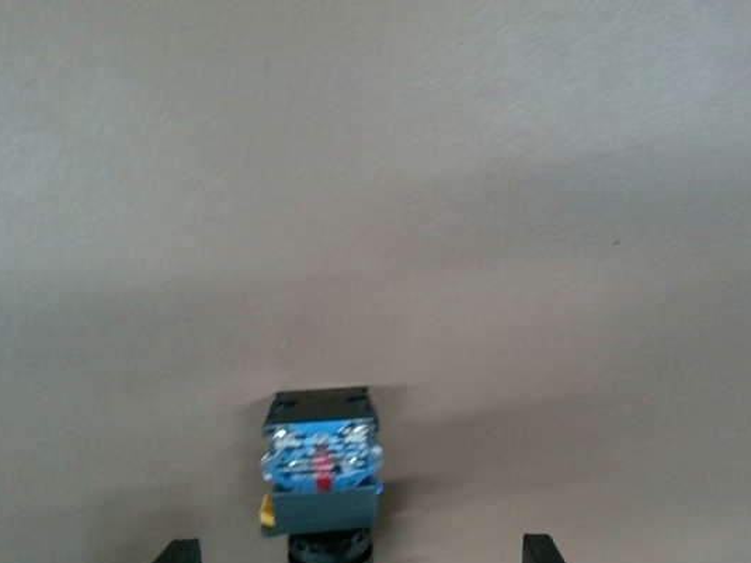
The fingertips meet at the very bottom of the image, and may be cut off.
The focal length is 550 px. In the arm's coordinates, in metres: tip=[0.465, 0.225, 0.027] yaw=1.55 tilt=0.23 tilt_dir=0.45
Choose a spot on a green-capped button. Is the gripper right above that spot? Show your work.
Green-capped button: at (323, 549)
Where the gripper would land: (364, 529)
Gap right in the image ≈ -0.014 m
Gap up in the image ≈ -0.006 m
Image right, in the arm's axes = (cos(yaw), sin(yaw)) = (cos(1.55), sin(1.55)) = (0.021, 1.000)
Image up, in the arm's axes = (-sin(yaw), cos(yaw)) = (-1.000, 0.021)
Move = gap right × image right + gap up × image up = -0.014 × (0.021, 1.000) + (-0.006) × (-1.000, 0.021) = (0.006, -0.014) m
Goal = tip + move = (0.465, 0.225) + (0.006, -0.014) = (0.471, 0.211) m
Length of the move = √(0.006² + (-0.014)²) = 0.015 m
Lined up (within 0.02 m)? 0.015 < 0.02, so yes
